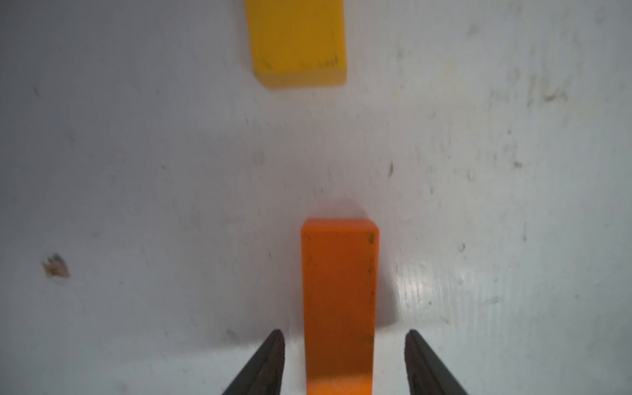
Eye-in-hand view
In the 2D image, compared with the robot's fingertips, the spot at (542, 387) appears lower.
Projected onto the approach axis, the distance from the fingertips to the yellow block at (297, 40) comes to 1.7 cm.
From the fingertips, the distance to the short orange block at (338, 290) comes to 2.8 cm.
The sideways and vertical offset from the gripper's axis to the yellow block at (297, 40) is 1.1 cm to the left and 10.0 cm up.
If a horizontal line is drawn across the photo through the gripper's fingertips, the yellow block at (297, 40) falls above it.
